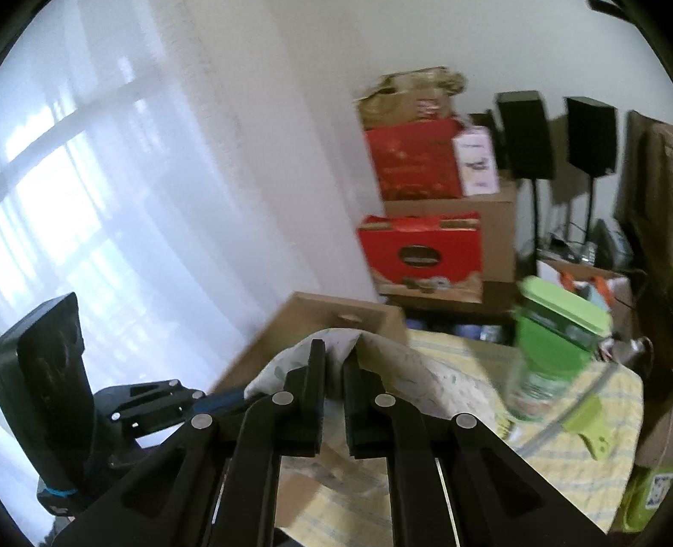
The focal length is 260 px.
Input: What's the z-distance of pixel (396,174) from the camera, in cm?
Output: about 63.5 centimeters
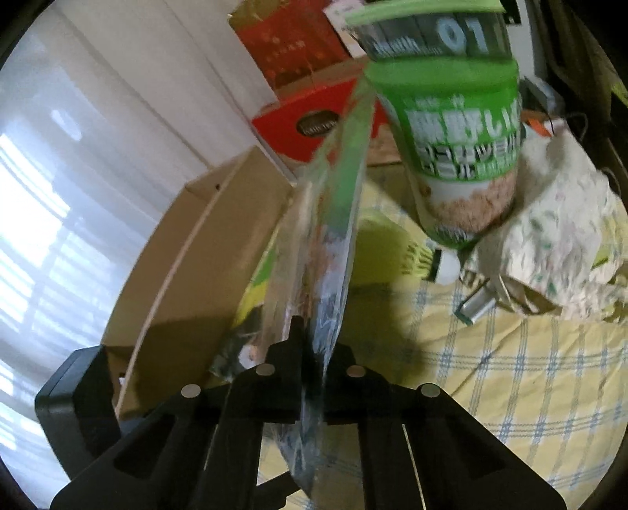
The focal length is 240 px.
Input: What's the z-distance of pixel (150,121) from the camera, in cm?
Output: about 29.8 centimeters
